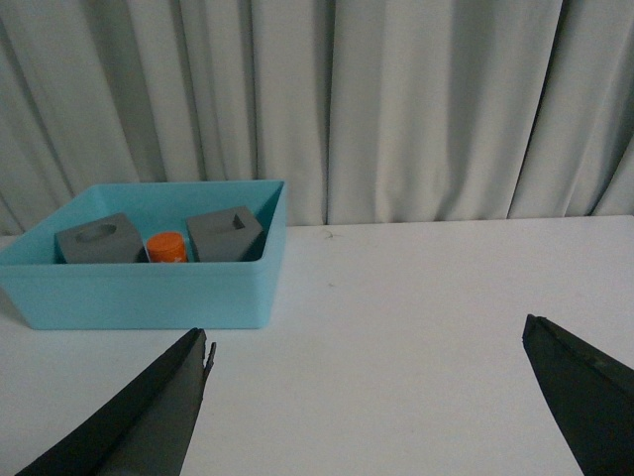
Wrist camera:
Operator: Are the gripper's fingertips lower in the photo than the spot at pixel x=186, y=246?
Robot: Yes.
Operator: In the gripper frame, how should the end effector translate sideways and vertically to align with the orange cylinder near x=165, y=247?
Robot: 0.200 meters left, 0.183 meters down.
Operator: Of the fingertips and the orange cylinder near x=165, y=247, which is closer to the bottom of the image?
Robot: The fingertips.
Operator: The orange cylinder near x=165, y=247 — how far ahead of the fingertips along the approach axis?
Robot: 0.348 meters.
